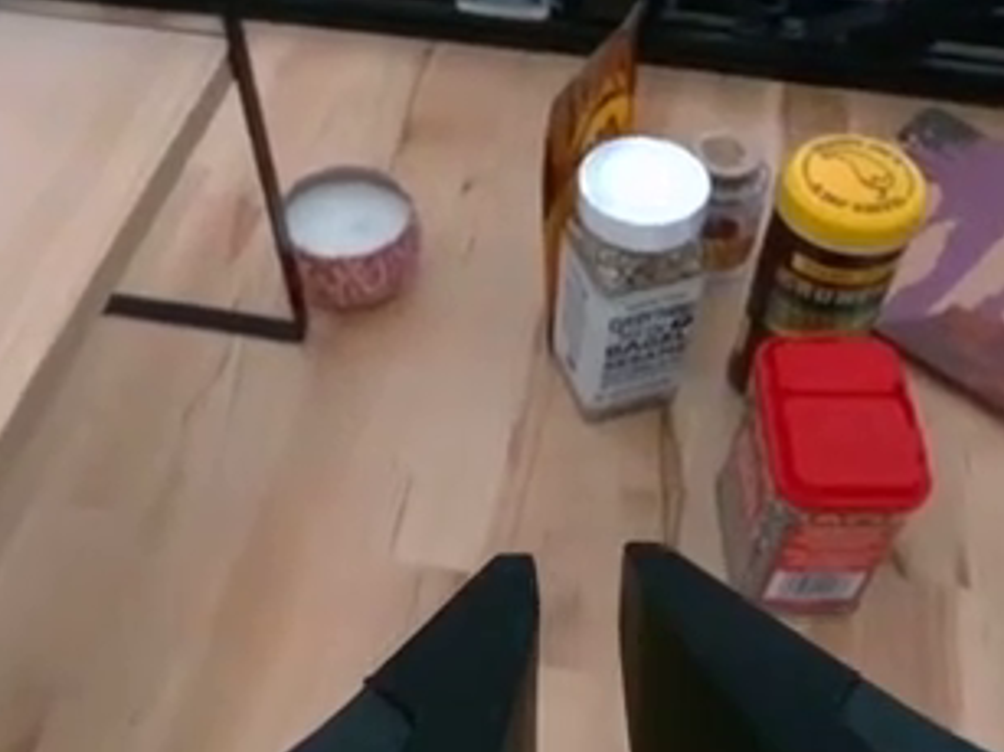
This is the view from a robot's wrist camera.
The photo shows the yellow-topped jar located at (855, 191), relative to the white-topped jar located at (629, 259), on the right.
Horizontal move in the image needed to bring the white-topped jar located at (629, 259) to the red-topped tin located at (825, 475): right.
Vertical direction of the yellow-topped jar located at (855, 191) from the red-topped tin located at (825, 475) in the frame: up
The way the white-topped jar located at (629, 259) must go, vertically in the frame, to land at the red-topped tin located at (825, 475) is down.
